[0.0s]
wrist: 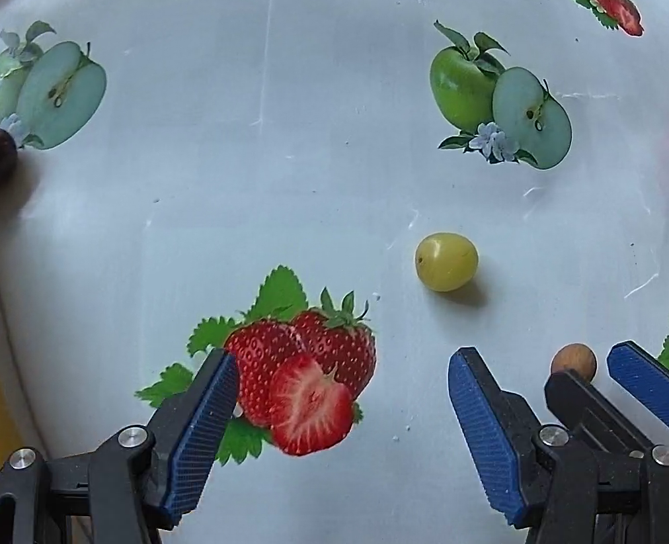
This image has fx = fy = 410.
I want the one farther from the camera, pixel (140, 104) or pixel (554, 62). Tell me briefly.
Probably pixel (554, 62).
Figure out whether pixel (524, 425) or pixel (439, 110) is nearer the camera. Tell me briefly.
Should be pixel (524, 425).
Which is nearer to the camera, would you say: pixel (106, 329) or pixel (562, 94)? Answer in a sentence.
It's pixel (106, 329).
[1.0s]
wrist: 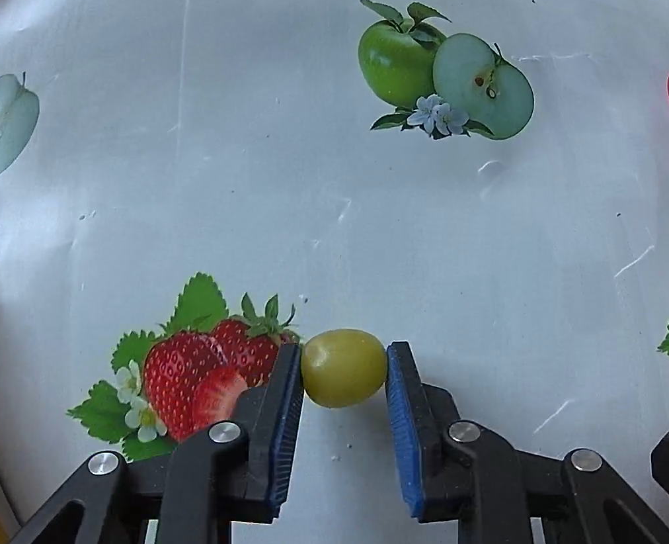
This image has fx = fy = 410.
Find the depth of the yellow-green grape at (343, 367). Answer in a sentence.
I'd estimate 10.5 cm.
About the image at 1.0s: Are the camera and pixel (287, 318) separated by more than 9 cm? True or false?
True
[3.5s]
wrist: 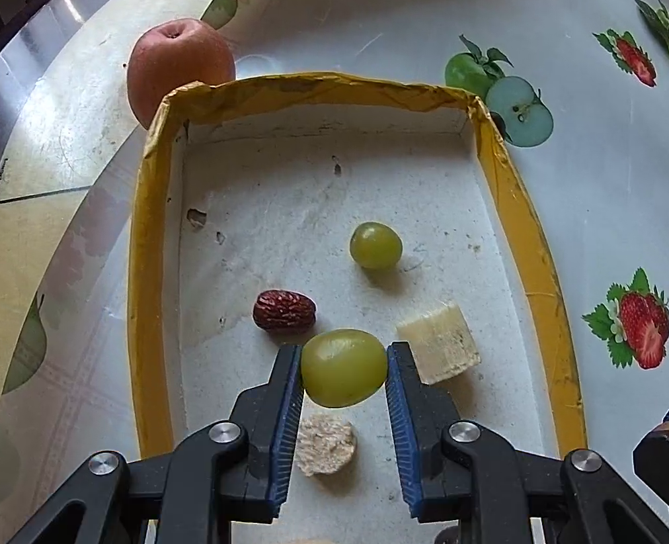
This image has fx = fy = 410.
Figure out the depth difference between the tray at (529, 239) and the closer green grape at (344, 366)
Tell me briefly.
Around 8.9 cm deeper.
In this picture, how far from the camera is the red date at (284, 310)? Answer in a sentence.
The red date at (284, 310) sits about 18.6 cm away.
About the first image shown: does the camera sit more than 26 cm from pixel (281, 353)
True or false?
False
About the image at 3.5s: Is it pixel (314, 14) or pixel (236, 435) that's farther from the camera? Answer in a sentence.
My answer is pixel (314, 14).
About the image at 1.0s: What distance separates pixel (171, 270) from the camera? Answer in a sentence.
That's 14.8 cm.
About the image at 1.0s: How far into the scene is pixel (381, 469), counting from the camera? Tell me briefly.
Approximately 13.3 cm.
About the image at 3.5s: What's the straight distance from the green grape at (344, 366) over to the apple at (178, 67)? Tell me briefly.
Around 17.9 cm.
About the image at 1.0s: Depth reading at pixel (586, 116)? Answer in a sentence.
I'd say 17.7 cm.
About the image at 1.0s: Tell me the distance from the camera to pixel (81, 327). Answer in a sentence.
It's about 13.9 cm away.
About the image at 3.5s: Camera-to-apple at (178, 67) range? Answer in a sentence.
That's 18.9 cm.
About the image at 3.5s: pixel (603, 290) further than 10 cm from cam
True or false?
True
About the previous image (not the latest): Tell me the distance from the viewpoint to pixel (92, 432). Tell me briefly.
Around 12.9 cm.
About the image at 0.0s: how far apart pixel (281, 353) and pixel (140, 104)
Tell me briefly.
Looks like 13.1 cm.
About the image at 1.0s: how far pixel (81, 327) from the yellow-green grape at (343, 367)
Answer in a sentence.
I get 10.8 cm.
